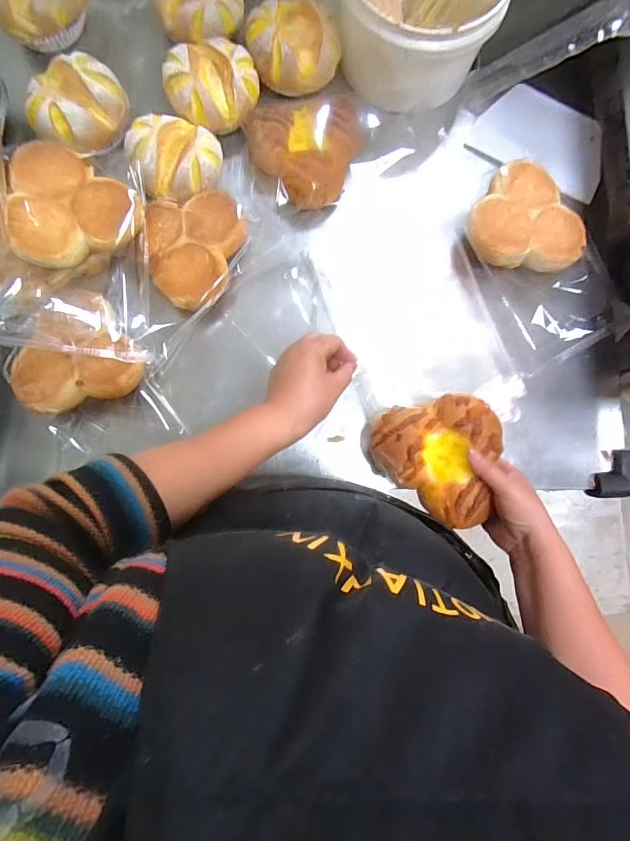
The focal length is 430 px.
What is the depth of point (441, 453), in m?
0.45
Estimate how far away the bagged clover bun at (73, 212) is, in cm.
48.7
